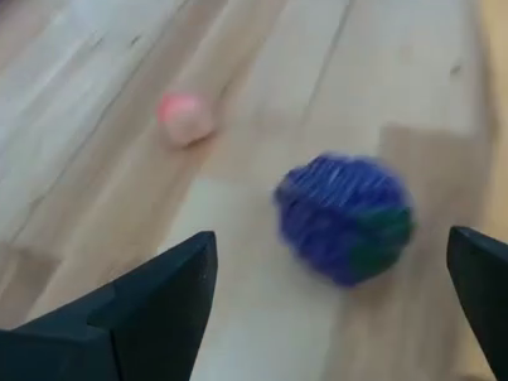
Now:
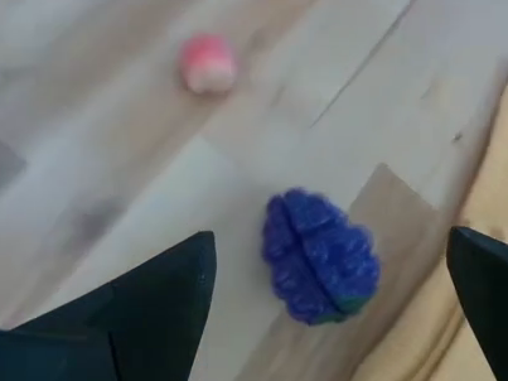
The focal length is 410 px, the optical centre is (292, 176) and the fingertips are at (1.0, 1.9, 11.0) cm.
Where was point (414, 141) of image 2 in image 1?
[409, 92]
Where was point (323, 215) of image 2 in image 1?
[331, 169]
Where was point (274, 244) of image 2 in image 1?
[295, 226]
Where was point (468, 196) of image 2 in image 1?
[494, 104]
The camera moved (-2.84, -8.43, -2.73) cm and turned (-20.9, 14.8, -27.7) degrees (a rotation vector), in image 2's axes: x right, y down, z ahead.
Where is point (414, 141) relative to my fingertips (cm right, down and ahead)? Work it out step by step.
In image 1: (409, 92)
Lens distortion: small
With the camera's turn undone = (409, 92) rotated by (20.9, -14.8, 27.7) degrees = (375, -22)
Parallax in y = -22 - 141 = -163 px
Pixels from centre = -22 - 176 = -198 px
Depth = (focal length * move down - pixels from centre * move ahead) / parallax = (410 * (-8.43) - (-198) * (-2.73)) / (-163) = (-3456.3 - 540.54) / (-163) = -3996.84 / (-163) = 24.5 cm
Right of the camera = (x - centre x) * depth / focal length = (414 - 292) * 24.5 / 410 = 7.3 cm
Down from the camera = (y - centre y) * depth / focal length = (141 - 176) * 24.5 / 410 = -2.1 cm
Offset = (right, down, depth) - fingertips = (7.3, -2.1, 24.5) - (1.0, 1.9, 11.0) = (6.3, -4.0, 13.5) cm
Between the fingers? no
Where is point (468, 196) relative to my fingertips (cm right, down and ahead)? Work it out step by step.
In image 1: (494, 104)
Lens distortion: small
With the camera's turn undone = (494, 104) rotated by (20.9, -14.8, 27.7) degrees = (435, 37)
Parallax in y = 37 - 196 = -159 px
Pixels from centre = 37 - 176 = -139 px
Depth = (focal length * move down - pixels from centre * move ahead) / parallax = (410 * (-8.43) - (-139) * (-2.73)) / (-159) = (-3456.3 - 379.47) / (-159) = -3835.77 / (-159) = 24.1 cm
Right of the camera = (x - centre x) * depth / focal length = (468 - 292) * 24.1 / 410 = 10.3 cm
Down from the camera = (y - centre y) * depth / focal length = (196 - 176) * 24.1 / 410 = 1.2 cm
Offset = (right, down, depth) - fingertips = (10.3, 1.2, 24.1) - (1.0, 1.9, 11.0) = (9.3, -0.7, 13.1) cm
Between the fingers? no
